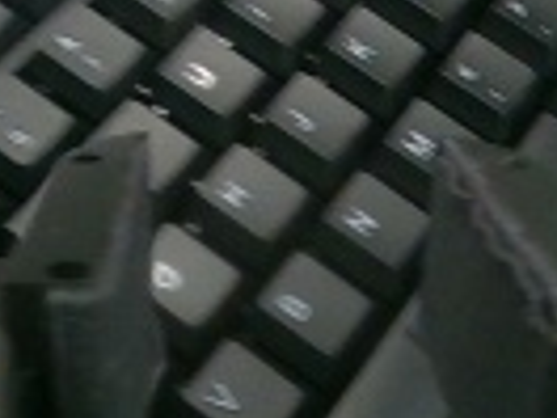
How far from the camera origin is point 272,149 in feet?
0.52

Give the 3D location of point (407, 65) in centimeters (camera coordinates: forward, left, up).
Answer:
(16.8, -2.3, 2.5)

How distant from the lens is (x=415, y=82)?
172mm

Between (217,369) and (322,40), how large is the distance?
2.69 inches

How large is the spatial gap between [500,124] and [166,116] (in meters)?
0.06

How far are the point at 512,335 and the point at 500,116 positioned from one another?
84mm

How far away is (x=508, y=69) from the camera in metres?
0.17

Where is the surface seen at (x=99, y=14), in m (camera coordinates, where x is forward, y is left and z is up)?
(0.162, 0.032, 0.034)

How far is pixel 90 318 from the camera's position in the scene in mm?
78

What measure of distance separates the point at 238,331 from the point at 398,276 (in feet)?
0.09

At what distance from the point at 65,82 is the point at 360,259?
5.8 centimetres

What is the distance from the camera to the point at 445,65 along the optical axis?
0.568 ft

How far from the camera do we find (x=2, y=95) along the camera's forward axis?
152 millimetres

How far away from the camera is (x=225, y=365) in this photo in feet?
0.45

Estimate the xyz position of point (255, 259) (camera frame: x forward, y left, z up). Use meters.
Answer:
(0.149, 0.004, -0.008)

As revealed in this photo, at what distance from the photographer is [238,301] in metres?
0.15

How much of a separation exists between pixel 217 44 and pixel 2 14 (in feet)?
0.12

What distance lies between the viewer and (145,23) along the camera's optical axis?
0.16m

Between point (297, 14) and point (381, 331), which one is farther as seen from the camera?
point (297, 14)
